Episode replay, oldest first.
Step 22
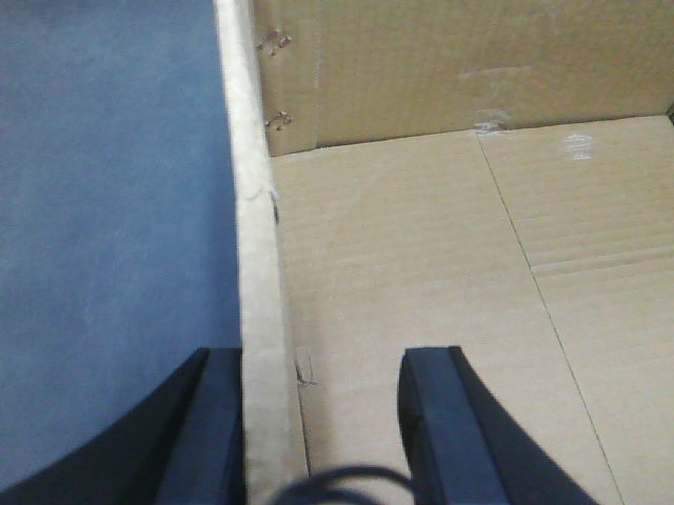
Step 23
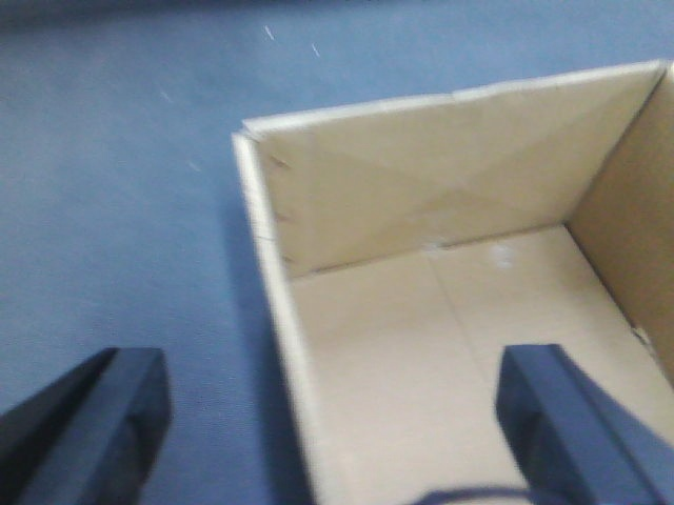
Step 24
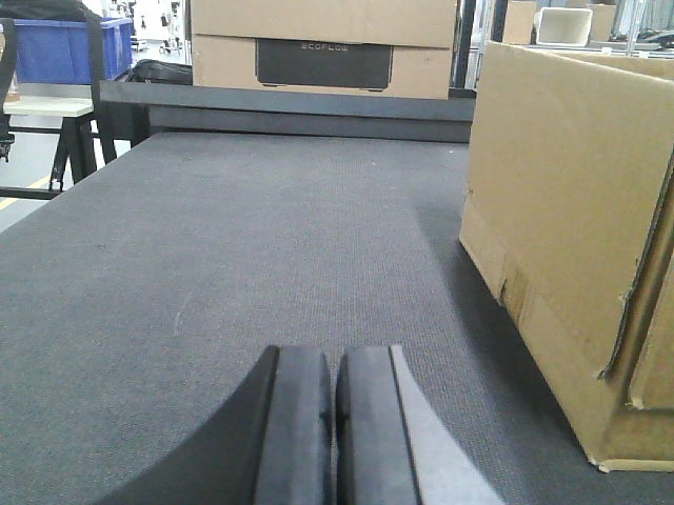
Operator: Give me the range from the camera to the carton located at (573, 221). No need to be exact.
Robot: about 29 cm
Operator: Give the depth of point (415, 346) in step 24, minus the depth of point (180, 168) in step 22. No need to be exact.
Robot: -7 cm
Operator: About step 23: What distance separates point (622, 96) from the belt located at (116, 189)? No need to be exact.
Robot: about 49 cm
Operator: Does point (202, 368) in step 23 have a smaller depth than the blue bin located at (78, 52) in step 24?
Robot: yes
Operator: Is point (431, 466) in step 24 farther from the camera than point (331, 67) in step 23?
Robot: no
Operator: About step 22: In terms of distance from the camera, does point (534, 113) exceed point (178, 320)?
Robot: no
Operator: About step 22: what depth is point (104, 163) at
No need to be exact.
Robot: about 54 cm
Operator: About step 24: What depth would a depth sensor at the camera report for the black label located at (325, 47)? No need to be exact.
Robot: about 91 cm
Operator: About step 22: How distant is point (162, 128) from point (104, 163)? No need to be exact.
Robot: about 9 cm
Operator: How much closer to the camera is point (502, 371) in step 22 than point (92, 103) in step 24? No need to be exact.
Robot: 102 cm
